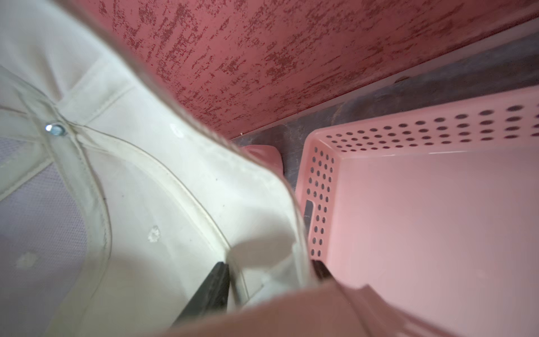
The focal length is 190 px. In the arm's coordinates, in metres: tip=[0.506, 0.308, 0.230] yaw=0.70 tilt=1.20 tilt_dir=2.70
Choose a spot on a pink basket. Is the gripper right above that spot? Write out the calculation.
Pink basket: pixel (420, 184)
Where the gripper would land: (399, 283)
Offset right in the picture ≈ 0.054 m
Offset up in the picture ≈ 0.097 m
Picture right, in the arm's axes = (cos(yaw), sin(yaw)) = (cos(0.70), sin(0.70)) = (0.765, 0.644)
Picture up, in the arm's axes = (-sin(yaw), cos(yaw)) = (-0.644, 0.765)
Move = offset right × picture right + offset up × picture up = 0.054 × (0.765, 0.644) + 0.097 × (-0.644, 0.765) = (-0.021, 0.109) m
Target = tip + move = (0.506, 0.308) + (-0.021, 0.109) = (0.485, 0.417) m
Distance to move = √((-0.021)² + 0.109²) = 0.111 m
Lined up (within 0.02 m)? 0.111 ≥ 0.02, so no
